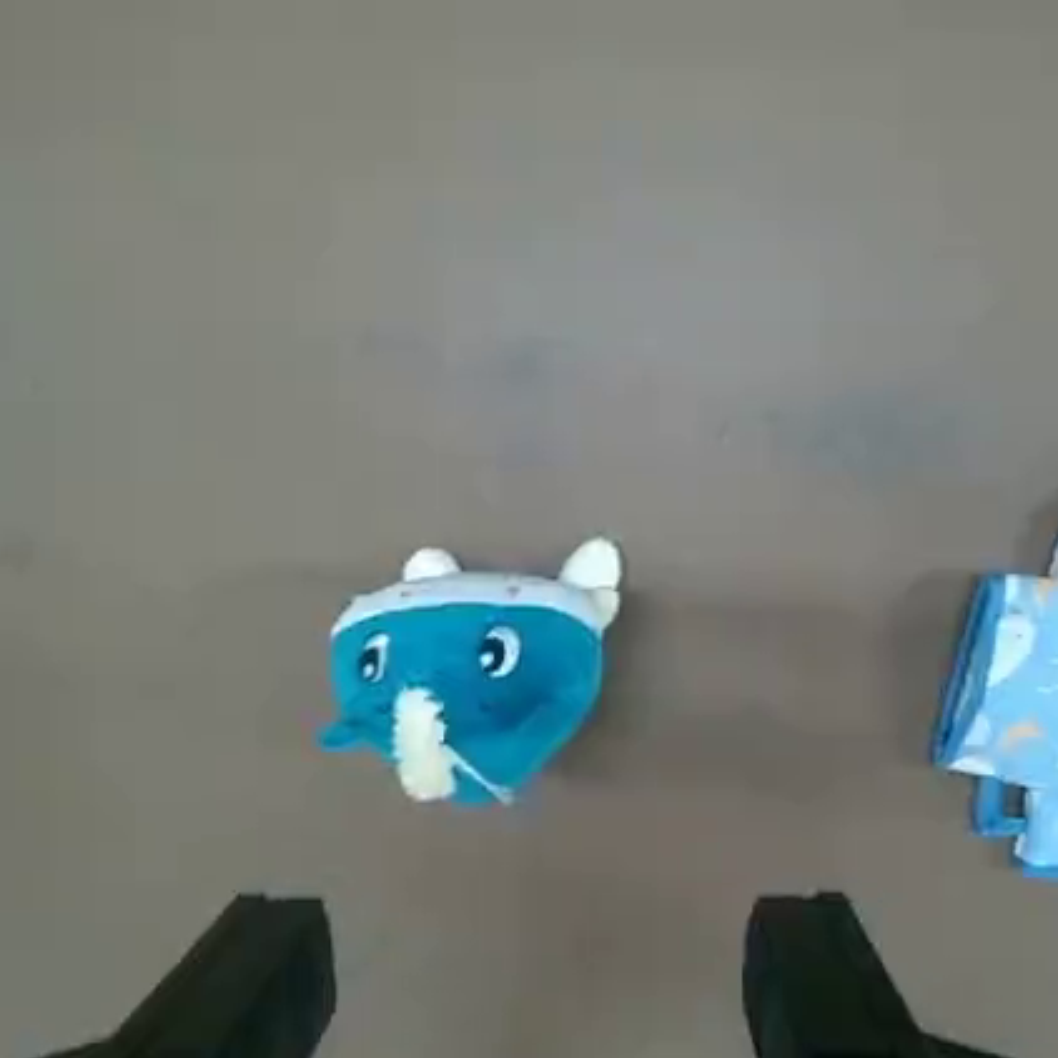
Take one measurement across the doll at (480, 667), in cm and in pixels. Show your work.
Physical span: about 13.6 cm
Edges: (328, 659), (601, 674)
Span in pixels = sqrt((601 - 328)^2 + (674 - 659)^2) = 273 px
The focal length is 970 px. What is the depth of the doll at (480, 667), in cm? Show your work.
Distance from the camera = focal length * physical span / span in pixels = 970 * 13.6 / 273 = 48.3 cm
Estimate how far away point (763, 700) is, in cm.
63.1
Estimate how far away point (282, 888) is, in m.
0.675
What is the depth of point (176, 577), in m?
0.636
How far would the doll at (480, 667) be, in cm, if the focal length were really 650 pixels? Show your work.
Distance from the camera = focal length * physical span / span in pixels = 650 * 13.6 / 273 = 32.4 cm
